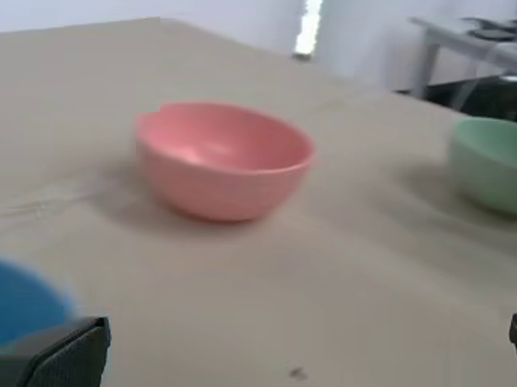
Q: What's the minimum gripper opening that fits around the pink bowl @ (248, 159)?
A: Around 11.1 cm across.
